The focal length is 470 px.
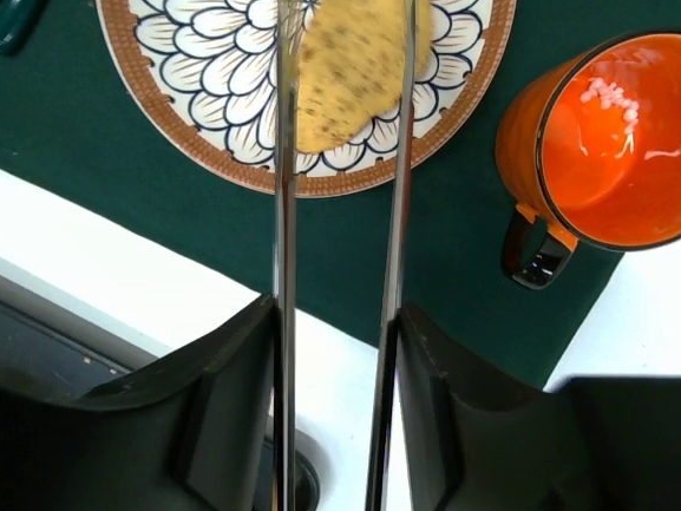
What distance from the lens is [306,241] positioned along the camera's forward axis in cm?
28.4

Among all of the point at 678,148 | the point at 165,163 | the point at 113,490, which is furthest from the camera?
the point at 165,163

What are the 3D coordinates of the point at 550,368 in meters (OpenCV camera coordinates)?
(0.135, 0.073, 0.292)

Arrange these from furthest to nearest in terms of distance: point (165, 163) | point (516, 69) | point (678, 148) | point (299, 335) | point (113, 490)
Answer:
point (299, 335), point (165, 163), point (516, 69), point (678, 148), point (113, 490)

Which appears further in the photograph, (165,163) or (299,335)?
(299,335)

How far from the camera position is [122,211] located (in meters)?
0.292

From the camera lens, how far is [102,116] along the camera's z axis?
278mm

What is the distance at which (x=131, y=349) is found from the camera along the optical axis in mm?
317

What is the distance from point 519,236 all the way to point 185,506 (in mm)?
223

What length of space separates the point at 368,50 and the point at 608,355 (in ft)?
0.796

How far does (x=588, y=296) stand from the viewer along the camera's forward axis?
0.281m

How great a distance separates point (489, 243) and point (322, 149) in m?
0.113

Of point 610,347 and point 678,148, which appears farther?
point 610,347

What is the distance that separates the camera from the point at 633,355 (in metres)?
0.296

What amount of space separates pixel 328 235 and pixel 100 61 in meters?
0.166

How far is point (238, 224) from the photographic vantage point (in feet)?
0.938

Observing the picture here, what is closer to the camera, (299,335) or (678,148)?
(678,148)

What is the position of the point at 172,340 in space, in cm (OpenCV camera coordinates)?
(-11.3, 5.7, 31.6)

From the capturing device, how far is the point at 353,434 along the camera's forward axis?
0.323 metres

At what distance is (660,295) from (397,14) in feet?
0.767

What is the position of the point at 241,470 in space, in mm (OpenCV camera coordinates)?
(-23, 49, 106)

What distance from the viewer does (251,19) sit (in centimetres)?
25.2

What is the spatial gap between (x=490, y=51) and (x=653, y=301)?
0.190 meters
